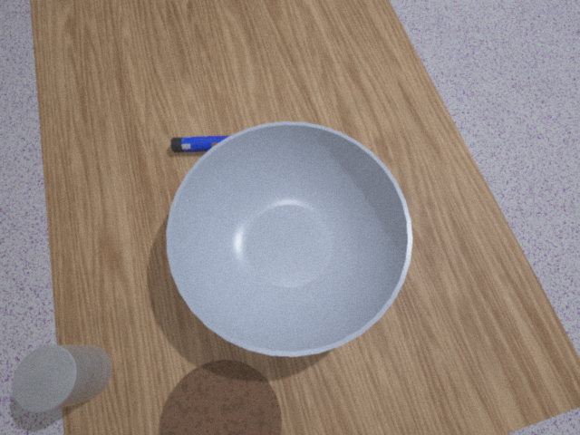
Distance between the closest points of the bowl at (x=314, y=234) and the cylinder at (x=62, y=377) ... 7.6 cm
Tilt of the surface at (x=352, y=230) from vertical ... 54 degrees
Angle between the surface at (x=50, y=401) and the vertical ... 90 degrees
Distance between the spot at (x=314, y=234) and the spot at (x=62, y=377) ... 19.9 cm
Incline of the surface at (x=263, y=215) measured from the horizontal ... 3 degrees
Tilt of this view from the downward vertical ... 20 degrees
